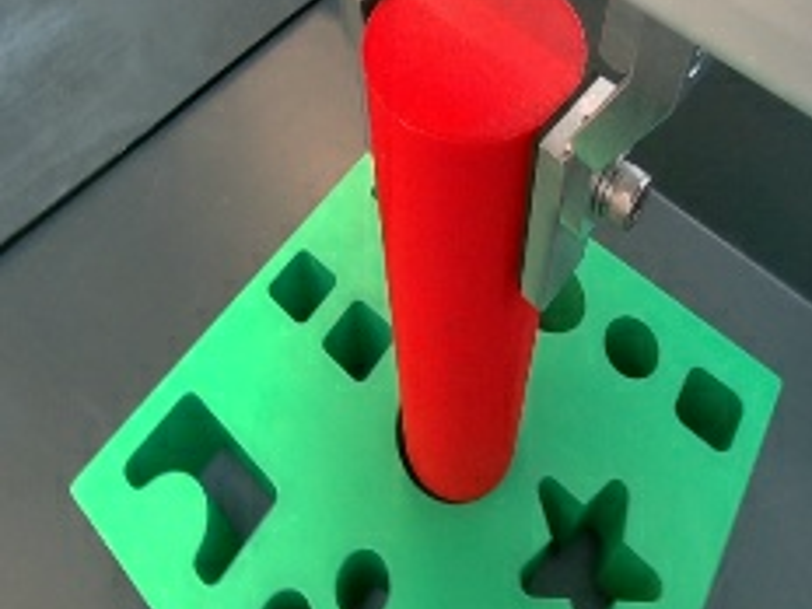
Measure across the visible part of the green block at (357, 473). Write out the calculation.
Actual span ≈ 24.5 cm
Edges: (148, 396), (703, 601)
Span in pixels = sqrt((703 - 148)^2 + (601 - 396)^2) = 592 px
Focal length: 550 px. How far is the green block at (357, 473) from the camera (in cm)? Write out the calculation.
Depth = focal length * actual span / span in pixels = 550 * 24.5 / 592 = 22.8 cm
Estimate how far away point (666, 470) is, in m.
0.23
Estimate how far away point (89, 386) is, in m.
0.30
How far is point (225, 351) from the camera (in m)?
0.26
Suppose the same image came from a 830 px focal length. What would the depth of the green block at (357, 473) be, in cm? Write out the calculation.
Depth = focal length * actual span / span in pixels = 830 * 24.5 / 592 = 34.3 cm
